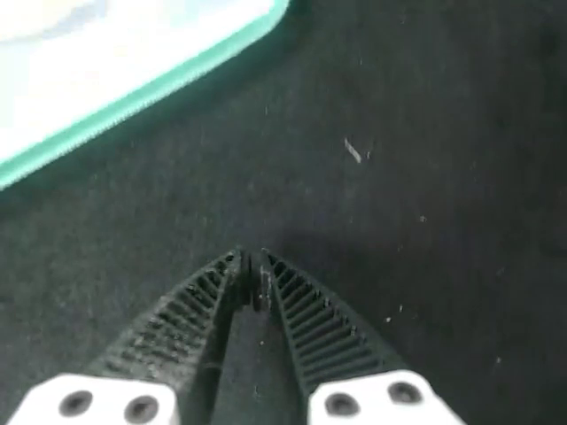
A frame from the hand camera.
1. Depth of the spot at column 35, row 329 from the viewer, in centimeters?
Approx. 14.2cm.
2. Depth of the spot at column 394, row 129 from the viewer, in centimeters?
Approx. 14.3cm.
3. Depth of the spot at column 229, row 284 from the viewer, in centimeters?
Approx. 11.5cm.
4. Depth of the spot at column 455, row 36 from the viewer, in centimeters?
Approx. 14.3cm.
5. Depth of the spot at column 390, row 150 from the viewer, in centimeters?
Approx. 14.3cm.
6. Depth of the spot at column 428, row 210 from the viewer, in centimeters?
Approx. 14.2cm.
